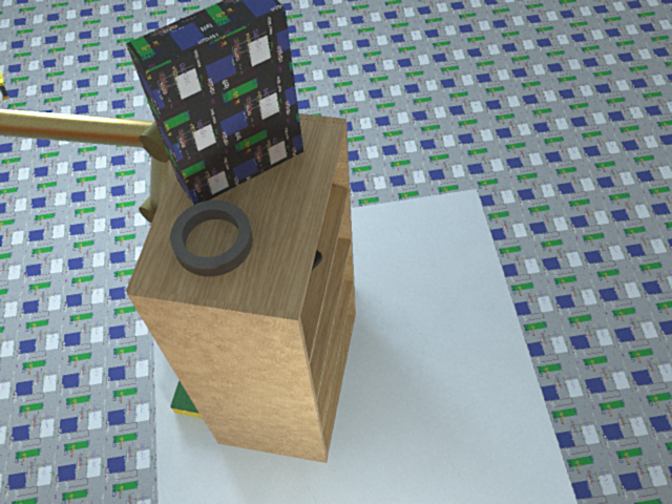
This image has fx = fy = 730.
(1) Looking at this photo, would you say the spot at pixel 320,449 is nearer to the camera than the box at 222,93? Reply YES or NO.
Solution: NO
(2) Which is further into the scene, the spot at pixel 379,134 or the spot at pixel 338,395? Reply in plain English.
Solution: the spot at pixel 379,134
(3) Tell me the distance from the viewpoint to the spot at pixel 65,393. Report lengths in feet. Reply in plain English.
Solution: The spot at pixel 65,393 sits about 7.8 feet away.
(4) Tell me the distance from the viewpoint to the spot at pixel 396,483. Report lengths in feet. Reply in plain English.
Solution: I'd say 4.7 feet.
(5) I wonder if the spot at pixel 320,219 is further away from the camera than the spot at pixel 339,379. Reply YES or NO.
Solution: NO
